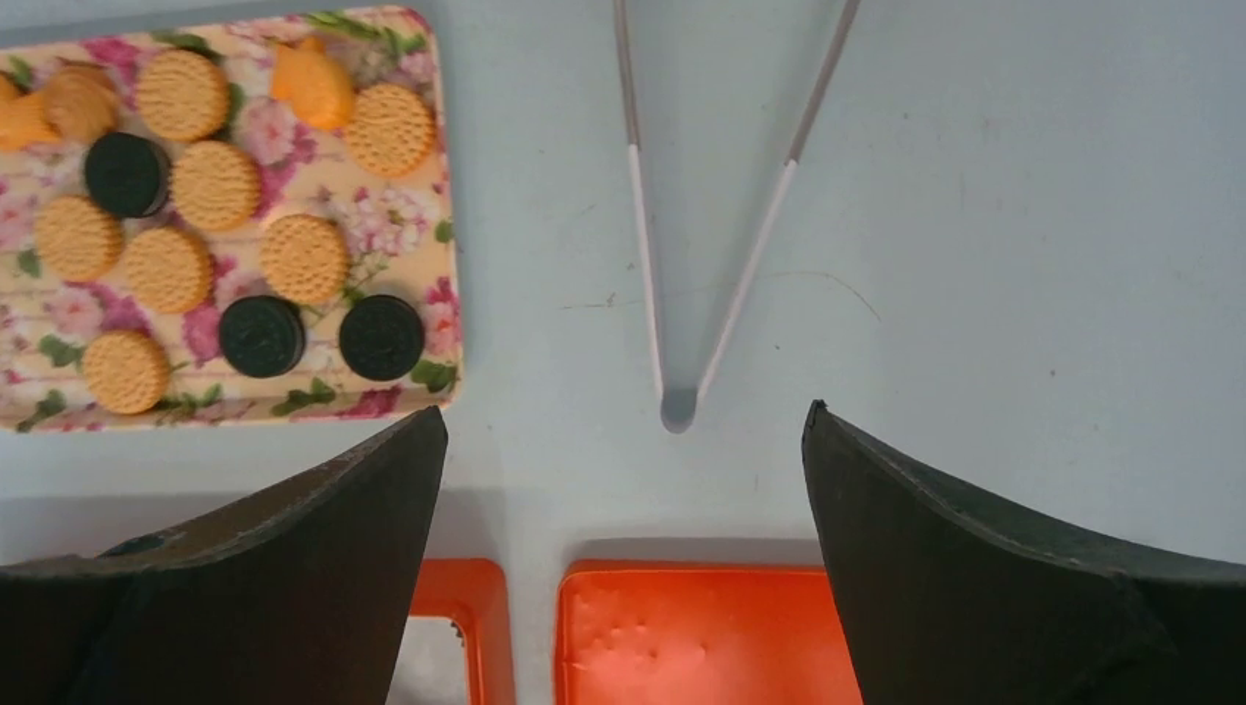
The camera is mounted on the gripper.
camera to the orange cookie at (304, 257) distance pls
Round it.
approximately 34cm
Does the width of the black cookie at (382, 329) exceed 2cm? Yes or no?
yes
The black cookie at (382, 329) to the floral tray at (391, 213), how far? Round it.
approximately 6cm
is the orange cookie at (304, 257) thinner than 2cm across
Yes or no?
no
